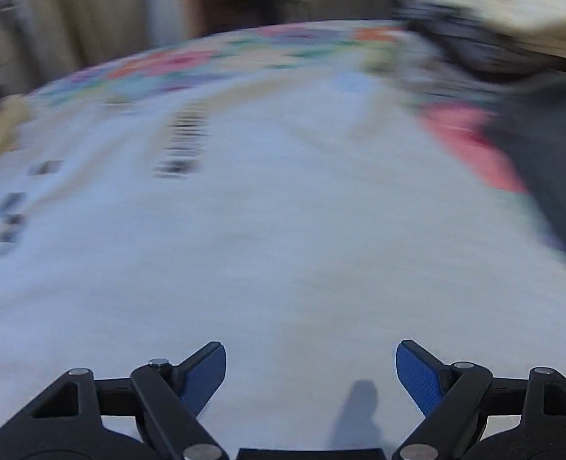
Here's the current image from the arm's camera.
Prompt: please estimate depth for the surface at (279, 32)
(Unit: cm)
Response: It's 77 centimetres away.

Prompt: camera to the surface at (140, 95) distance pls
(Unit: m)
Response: Approximately 0.55 metres.

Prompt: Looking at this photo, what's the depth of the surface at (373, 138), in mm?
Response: It's roughly 337 millimetres from the lens.

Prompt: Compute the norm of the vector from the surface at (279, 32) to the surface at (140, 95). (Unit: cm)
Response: roughly 39 centimetres

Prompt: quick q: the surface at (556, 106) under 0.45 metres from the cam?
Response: Yes

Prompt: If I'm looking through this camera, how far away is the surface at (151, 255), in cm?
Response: 26 centimetres from the camera.

